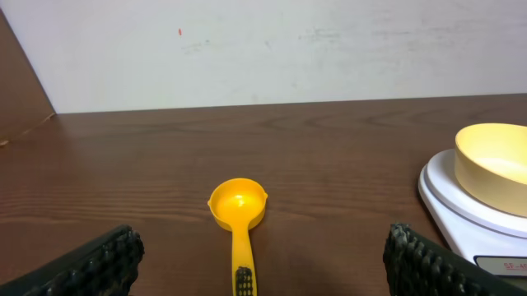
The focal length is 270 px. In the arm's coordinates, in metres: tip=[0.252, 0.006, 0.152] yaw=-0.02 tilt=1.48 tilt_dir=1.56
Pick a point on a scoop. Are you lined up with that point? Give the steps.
Scoop: pixel (239, 197)
Going straight down, the gripper lands: below the image
Offset right in the image ≈ -0.041 m
Offset up in the image ≈ 0.188 m
Image right, in the arm's axes = (cos(yaw), sin(yaw)) = (cos(-0.02), sin(-0.02)) = (1.000, -0.020)
Image up, in the arm's axes = (-sin(yaw), cos(yaw)) = (0.020, 1.000)
Move = offset right · image right + offset up · image up = -0.041 · (1.000, -0.020) + 0.188 · (0.020, 1.000) = (-0.037, 0.189) m
Goal = tip + move = (0.252, 0.006) + (-0.037, 0.189) = (0.215, 0.195) m
Distance to move = √((-0.037)² + 0.189²) = 0.193 m
Lined up (within 0.02 m)? 0.193 ≥ 0.02, so no
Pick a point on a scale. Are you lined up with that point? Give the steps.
Scale: pixel (483, 231)
Going straight down, the gripper lands: below the image
Offset right in the image ≈ 0.201 m
Offset up in the image ≈ 0.111 m
Image right, in the arm's axes = (cos(yaw), sin(yaw)) = (cos(-0.02), sin(-0.02)) = (1.000, -0.020)
Image up, in the arm's axes = (-sin(yaw), cos(yaw)) = (0.020, 1.000)
Move = offset right · image right + offset up · image up = 0.201 · (1.000, -0.020) + 0.111 · (0.020, 1.000) = (0.203, 0.107) m
Goal = tip + move = (0.252, 0.006) + (0.203, 0.107) = (0.455, 0.113) m
Distance to move = √(0.203² + 0.107²) = 0.229 m
Lined up (within 0.02 m)? 0.229 ≥ 0.02, so no
